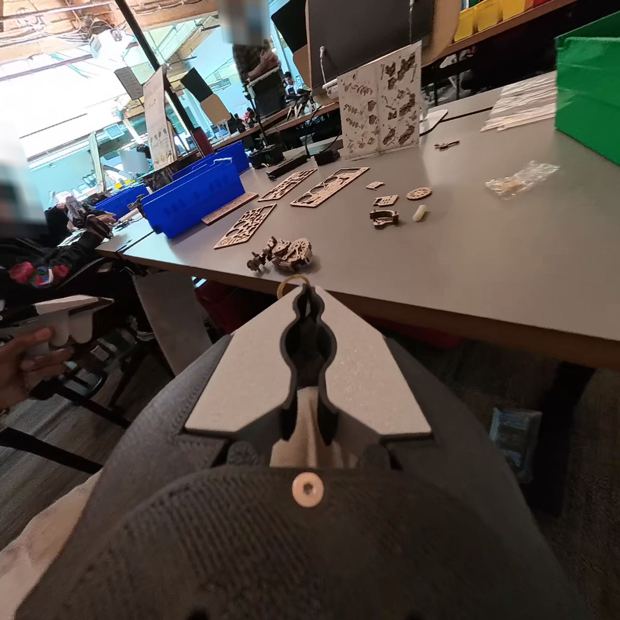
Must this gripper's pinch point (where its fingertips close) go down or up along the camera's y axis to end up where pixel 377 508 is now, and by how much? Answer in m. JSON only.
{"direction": "down", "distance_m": 0.051}

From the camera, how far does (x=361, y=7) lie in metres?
0.529

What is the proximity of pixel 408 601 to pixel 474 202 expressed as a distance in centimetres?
37.8

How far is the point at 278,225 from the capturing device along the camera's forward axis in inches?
19.89

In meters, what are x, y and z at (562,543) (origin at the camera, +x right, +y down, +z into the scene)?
(0.551, 0.511, 0.568)

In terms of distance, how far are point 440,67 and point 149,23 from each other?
6427 mm

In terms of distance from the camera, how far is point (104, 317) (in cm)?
112.3

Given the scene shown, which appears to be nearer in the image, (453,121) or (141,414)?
(141,414)

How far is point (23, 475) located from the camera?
134.4 centimetres

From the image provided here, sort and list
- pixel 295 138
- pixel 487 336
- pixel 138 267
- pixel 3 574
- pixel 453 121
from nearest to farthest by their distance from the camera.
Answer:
pixel 487 336
pixel 3 574
pixel 453 121
pixel 138 267
pixel 295 138

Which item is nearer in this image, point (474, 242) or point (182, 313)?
point (474, 242)

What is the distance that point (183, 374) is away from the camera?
79mm

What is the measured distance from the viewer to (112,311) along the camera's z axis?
3.755ft

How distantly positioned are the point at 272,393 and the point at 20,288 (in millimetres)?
1349

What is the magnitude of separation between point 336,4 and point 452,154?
1.463ft

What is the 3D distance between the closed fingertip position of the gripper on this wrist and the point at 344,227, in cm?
27.4

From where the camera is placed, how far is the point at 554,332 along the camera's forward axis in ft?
0.577

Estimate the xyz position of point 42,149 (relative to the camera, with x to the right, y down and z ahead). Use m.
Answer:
(-4.570, -2.747, 4.438)

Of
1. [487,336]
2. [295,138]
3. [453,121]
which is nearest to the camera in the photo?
[487,336]

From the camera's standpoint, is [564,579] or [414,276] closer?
[564,579]

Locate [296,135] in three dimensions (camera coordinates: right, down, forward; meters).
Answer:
(-0.123, -1.563, 2.330)

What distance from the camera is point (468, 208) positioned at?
0.313 m

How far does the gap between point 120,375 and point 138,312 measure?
713 mm

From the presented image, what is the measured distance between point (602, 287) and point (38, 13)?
753.8cm

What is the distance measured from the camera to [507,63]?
1.688 meters

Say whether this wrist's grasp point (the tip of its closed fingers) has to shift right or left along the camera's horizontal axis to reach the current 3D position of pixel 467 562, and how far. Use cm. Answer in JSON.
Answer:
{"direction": "right", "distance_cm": 2.5}

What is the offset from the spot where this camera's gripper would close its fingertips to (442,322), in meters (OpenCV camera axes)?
(0.116, 0.025, 0.075)
